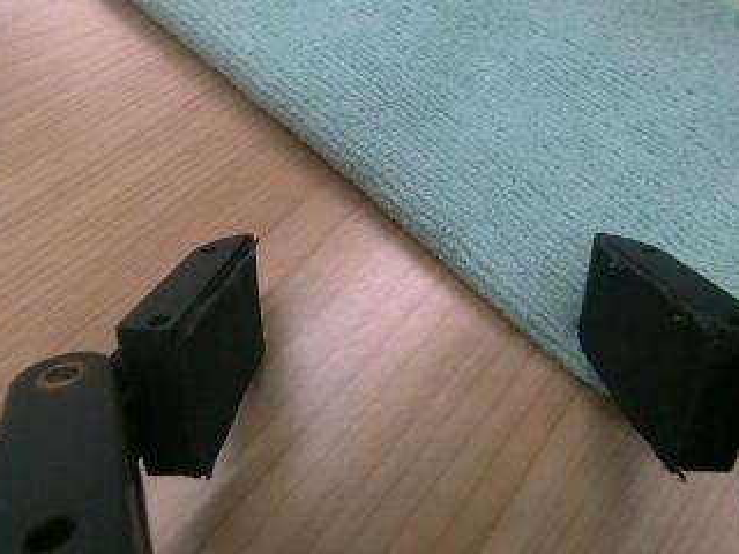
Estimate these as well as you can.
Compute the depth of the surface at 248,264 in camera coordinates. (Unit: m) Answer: Estimated at 0.085 meters.
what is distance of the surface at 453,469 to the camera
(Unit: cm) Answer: The depth is 9.4 centimeters.
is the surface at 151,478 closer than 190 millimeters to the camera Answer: Yes
